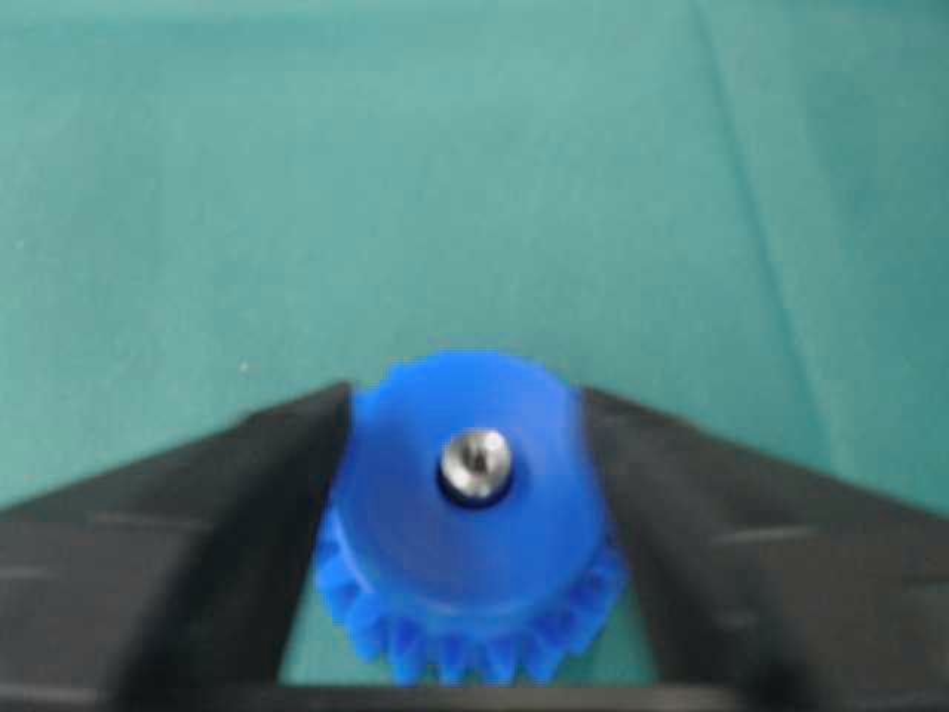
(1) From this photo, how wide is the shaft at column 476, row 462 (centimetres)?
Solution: 1.3 cm
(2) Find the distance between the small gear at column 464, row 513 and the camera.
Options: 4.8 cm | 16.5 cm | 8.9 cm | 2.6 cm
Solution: 16.5 cm
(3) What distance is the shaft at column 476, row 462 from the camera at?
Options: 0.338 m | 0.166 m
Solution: 0.166 m
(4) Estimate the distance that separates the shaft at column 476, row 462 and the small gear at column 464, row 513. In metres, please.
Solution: 0.009 m
